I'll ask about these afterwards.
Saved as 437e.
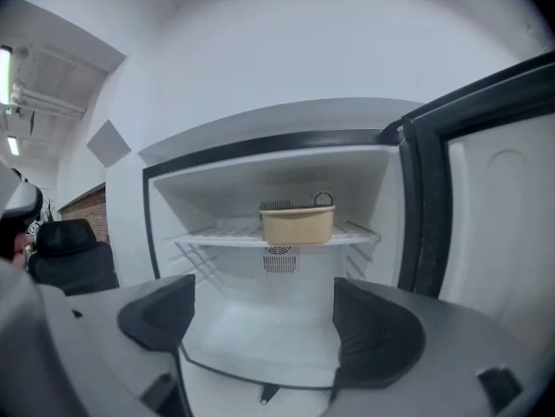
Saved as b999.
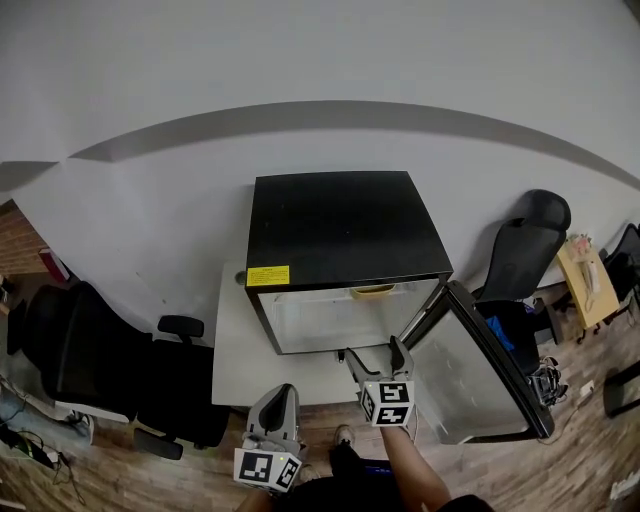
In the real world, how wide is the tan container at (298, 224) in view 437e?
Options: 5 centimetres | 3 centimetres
5 centimetres
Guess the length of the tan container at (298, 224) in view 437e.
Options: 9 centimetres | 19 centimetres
9 centimetres
